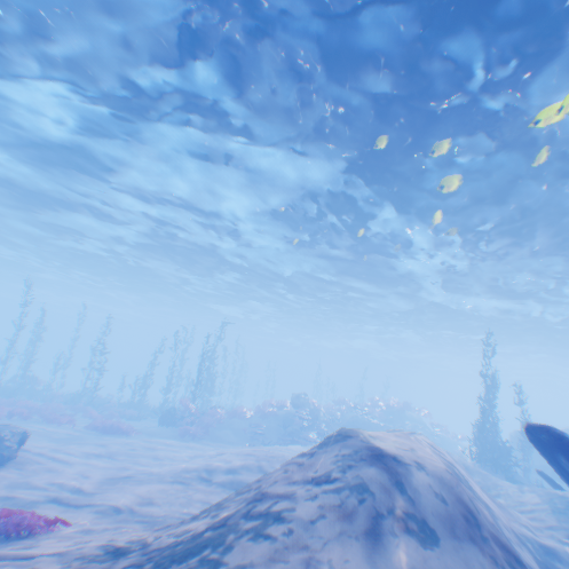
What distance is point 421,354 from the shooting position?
5948 centimetres

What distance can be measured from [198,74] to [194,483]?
12.5 metres

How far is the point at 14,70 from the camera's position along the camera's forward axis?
44.3 feet

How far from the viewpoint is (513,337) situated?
3688 cm

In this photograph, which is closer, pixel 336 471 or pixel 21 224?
pixel 336 471

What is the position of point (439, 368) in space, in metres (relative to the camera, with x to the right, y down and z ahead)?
(32.45, 17.45, 73.67)

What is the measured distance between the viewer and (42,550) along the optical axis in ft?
17.7

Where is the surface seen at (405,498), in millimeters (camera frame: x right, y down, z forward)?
(1585, 2776, 4601)

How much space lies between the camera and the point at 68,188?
2213cm

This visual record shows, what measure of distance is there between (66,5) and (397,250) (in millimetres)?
16798

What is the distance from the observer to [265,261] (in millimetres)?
28121

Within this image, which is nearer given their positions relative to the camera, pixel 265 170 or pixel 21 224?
pixel 265 170

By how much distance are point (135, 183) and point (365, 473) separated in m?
19.0

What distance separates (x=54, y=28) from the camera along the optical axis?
11.3m

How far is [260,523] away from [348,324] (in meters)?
42.7

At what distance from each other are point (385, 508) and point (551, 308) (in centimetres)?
2901

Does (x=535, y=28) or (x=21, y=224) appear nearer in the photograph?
(x=535, y=28)

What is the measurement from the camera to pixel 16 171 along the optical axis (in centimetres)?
2127

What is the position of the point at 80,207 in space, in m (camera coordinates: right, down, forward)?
(-12.82, -4.88, 24.66)

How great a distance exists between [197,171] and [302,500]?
15.7 metres

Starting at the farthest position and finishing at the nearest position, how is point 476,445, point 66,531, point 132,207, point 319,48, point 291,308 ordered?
point 291,308 → point 132,207 → point 476,445 → point 319,48 → point 66,531

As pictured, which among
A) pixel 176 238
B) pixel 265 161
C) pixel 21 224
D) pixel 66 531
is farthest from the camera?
pixel 21 224

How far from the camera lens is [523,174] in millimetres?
12855
